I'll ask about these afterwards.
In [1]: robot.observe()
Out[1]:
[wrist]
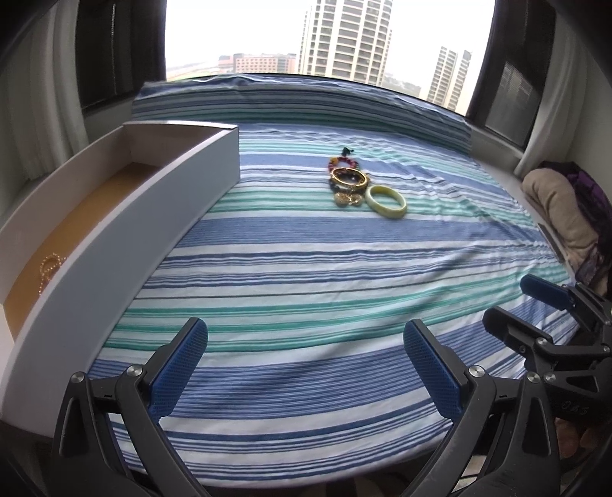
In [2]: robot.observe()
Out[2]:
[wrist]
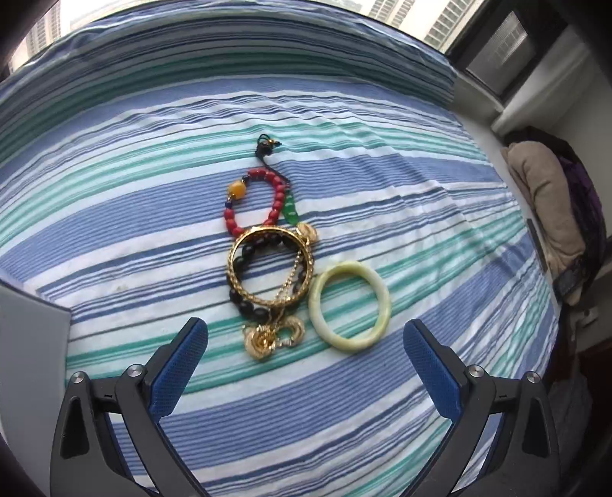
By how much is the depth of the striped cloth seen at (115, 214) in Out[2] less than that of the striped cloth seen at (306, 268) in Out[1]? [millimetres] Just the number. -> 110
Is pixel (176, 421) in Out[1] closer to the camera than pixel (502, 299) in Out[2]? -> Yes
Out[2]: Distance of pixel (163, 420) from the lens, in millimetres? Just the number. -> 123
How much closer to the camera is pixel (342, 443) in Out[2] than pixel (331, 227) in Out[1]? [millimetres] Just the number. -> 176
